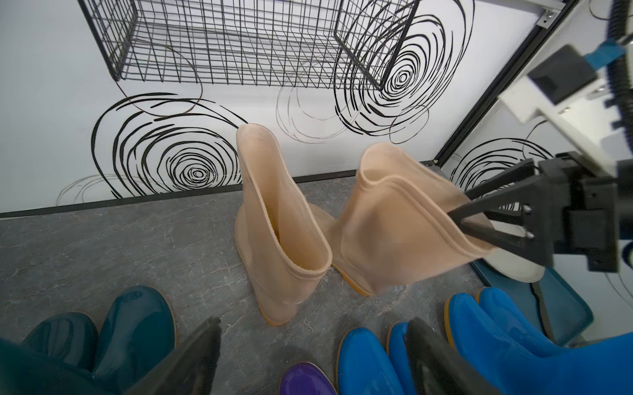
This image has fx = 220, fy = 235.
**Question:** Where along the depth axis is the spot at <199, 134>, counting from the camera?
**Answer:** approximately 443 mm

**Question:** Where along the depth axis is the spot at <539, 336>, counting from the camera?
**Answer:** approximately 376 mm

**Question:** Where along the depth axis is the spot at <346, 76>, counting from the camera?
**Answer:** approximately 444 mm

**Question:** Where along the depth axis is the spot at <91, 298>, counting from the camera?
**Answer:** approximately 340 mm

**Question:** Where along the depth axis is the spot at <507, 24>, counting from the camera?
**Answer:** approximately 480 mm

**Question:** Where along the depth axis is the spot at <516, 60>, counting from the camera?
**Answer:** approximately 548 mm

